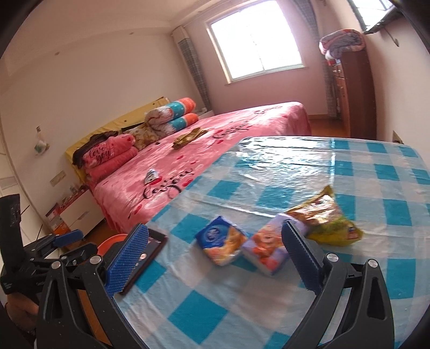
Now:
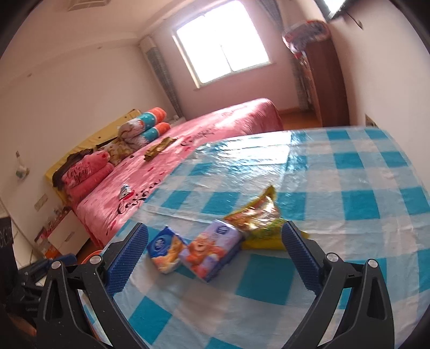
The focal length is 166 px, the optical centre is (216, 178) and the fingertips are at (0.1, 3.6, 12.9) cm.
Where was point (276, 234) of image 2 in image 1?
[341, 229]
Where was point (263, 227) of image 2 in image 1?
[330, 222]
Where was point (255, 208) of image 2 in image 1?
[316, 205]
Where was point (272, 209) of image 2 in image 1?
[334, 206]
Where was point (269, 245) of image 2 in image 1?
[332, 240]
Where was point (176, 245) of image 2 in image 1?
[233, 236]
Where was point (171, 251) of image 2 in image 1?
[228, 242]
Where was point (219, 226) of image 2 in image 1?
[285, 219]
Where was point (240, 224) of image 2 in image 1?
[306, 218]
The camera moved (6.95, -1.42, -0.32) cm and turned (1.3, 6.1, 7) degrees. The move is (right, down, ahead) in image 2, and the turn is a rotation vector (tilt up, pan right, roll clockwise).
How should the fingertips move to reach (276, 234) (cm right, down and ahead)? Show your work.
Match in image 1: (341, 229)
Lens distortion: too large to triangulate
Estimated depth ≈ 16.2 cm
Right of the camera ≈ 6.4 cm
Down from the camera ≈ 6.1 cm
From the fingertips = (right, down, depth) - fingertips = (6.4, 6.1, 16.2) - (0.1, 3.6, 12.9) = (6.3, 2.5, 3.3) cm
Between the fingers? no
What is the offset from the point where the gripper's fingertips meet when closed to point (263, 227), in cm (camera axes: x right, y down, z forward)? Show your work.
Match in image 1: (330, 222)
Lens distortion: too large to triangulate
Estimated depth ≈ 16.7 cm
Right of the camera ≈ 5.0 cm
Down from the camera ≈ 5.3 cm
From the fingertips = (right, down, depth) - fingertips = (5.0, 5.3, 16.7) - (0.1, 3.6, 12.9) = (4.9, 1.7, 3.8) cm
Between the fingers? no
